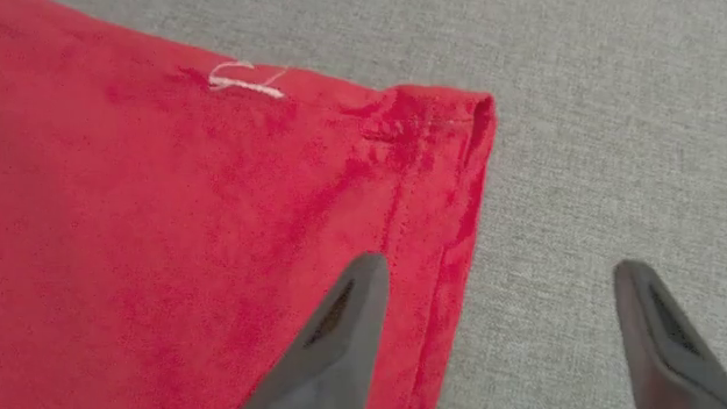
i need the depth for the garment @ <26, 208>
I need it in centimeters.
About 18 centimeters.

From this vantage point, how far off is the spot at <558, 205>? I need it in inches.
Maybe 7 inches.

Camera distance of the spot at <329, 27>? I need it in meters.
It's about 0.21 meters away.

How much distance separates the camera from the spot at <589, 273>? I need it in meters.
Approximately 0.16 meters.

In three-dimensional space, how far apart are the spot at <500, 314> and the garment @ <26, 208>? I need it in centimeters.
I'd say 14 centimeters.

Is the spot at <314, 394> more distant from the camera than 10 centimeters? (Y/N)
N

